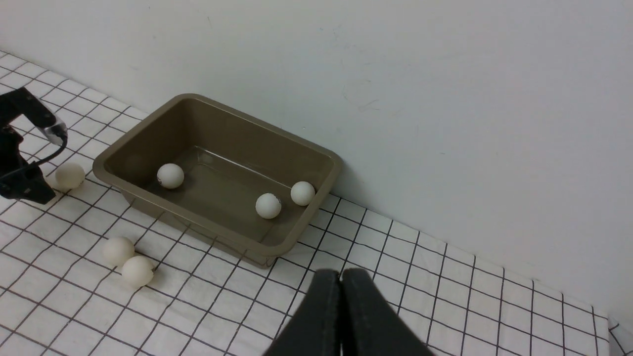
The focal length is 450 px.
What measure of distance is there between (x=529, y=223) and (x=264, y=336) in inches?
16.15

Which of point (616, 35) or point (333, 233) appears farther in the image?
point (333, 233)

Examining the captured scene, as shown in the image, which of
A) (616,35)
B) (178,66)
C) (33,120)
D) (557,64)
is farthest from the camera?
(178,66)

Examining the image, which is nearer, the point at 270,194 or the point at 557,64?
the point at 557,64

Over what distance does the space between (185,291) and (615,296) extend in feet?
2.078

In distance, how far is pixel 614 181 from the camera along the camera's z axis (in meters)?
0.565

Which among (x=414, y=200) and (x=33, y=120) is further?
(x=414, y=200)

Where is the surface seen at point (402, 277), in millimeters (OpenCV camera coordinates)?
(118, 141, 691)

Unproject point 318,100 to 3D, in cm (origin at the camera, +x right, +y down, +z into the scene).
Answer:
(-1.2, -13.0, 67.6)

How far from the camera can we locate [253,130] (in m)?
0.743

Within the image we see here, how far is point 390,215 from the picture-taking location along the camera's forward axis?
2.516 feet

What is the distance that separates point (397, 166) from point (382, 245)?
0.440 ft

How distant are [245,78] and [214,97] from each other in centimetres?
8.4

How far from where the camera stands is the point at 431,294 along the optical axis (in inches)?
26.63

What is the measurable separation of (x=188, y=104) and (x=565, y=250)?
0.637 m

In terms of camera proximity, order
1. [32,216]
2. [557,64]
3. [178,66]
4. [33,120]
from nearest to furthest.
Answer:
[557,64] < [33,120] < [32,216] < [178,66]

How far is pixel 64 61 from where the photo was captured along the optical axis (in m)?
0.873

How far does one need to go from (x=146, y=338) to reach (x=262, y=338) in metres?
0.144

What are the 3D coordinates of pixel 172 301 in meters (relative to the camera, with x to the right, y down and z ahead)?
(-0.206, 0.155, 0.603)

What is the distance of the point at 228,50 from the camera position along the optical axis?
68.8cm

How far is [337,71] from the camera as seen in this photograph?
2.067 ft

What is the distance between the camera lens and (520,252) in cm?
70.1

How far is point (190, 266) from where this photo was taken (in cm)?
64.6
